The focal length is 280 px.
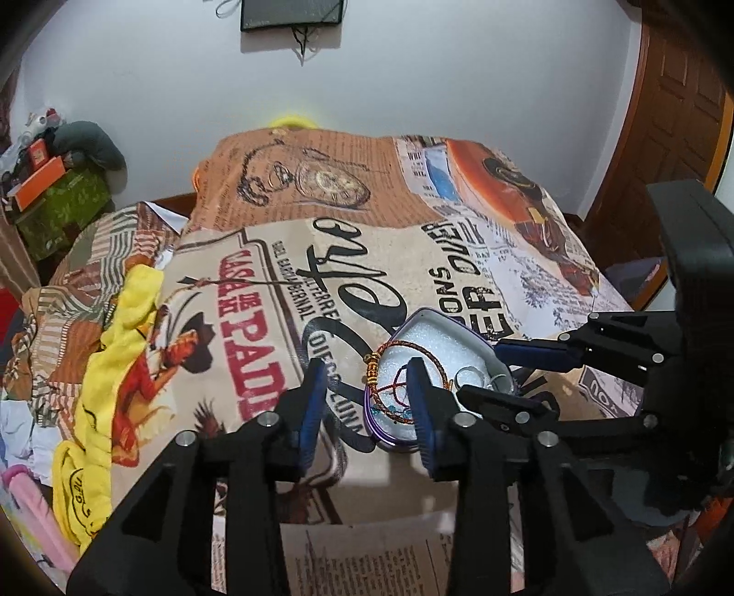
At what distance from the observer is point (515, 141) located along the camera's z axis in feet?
4.154

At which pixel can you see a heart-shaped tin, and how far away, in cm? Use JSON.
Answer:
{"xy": [441, 339], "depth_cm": 20.0}

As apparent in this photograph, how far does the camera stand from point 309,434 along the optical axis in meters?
0.084

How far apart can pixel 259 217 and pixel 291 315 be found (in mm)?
198

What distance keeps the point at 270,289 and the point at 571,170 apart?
6.896 ft

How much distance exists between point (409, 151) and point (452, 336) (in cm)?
57.0

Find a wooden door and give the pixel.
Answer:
[679, 115]

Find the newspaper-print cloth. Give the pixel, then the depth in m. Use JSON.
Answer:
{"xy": [275, 284], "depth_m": 0.254}

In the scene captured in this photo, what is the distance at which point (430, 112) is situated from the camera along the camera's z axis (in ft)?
3.666

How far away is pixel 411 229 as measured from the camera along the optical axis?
1.203ft

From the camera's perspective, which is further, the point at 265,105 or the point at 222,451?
the point at 265,105

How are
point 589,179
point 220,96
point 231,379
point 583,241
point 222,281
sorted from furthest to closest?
1. point 583,241
2. point 589,179
3. point 220,96
4. point 222,281
5. point 231,379

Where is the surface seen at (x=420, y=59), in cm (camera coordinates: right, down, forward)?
(23.5, -104.3, 90.4)

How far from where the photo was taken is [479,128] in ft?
3.936

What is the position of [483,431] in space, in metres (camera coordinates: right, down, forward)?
(0.034, 0.041, 0.072)

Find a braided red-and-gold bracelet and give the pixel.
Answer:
(373, 372)

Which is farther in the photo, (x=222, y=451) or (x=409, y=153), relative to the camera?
(x=409, y=153)

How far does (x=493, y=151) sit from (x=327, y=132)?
0.436 metres

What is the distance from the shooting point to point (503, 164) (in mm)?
603

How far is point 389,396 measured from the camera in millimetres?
170

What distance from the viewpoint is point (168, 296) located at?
23.5cm
